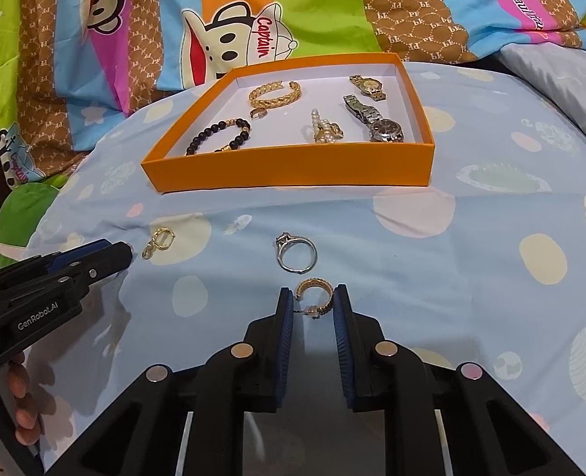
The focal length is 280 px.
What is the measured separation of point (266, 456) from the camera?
0.089 meters

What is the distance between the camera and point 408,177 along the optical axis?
15.5cm

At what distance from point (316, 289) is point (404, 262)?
45mm

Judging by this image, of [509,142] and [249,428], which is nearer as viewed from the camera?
[249,428]

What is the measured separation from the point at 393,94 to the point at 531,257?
0.209m

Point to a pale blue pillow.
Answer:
(583,105)

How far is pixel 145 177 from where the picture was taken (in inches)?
9.49

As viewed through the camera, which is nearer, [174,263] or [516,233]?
[516,233]

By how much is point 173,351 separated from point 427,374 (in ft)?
0.390

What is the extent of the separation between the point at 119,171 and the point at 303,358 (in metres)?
0.286

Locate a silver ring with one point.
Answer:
[296,253]

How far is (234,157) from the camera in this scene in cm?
17.1

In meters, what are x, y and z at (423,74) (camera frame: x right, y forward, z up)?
(0.155, 0.270, 0.198)

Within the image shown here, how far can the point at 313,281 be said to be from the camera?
0.136 metres

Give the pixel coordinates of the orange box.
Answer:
[290,173]

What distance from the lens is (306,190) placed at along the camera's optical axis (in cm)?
17.4

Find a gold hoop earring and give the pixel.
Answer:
(314,297)

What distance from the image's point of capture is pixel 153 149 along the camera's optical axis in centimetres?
20.1

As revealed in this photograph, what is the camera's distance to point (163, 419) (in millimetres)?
55

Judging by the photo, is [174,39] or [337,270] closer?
[337,270]

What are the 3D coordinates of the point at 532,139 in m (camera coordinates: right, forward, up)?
(0.207, 0.165, 0.085)
